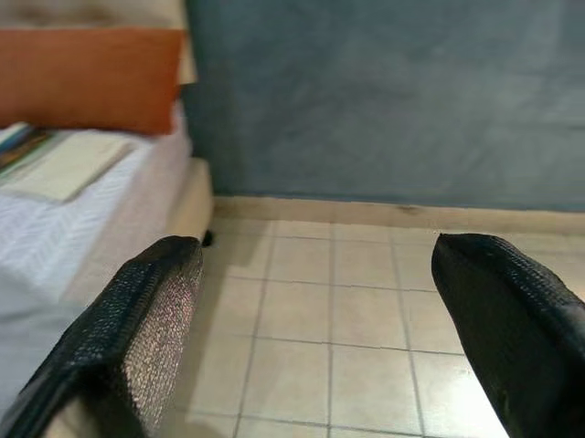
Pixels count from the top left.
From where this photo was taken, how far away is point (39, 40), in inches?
I'd estimate 32.8 inches.
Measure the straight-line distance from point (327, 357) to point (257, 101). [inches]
27.0 inches
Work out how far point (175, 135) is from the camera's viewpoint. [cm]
Roughly 89.3 centimetres.
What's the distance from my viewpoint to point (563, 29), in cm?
I'd estimate 83.7 centimetres.
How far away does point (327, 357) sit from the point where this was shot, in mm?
899 millimetres or so.
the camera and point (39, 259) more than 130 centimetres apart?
No
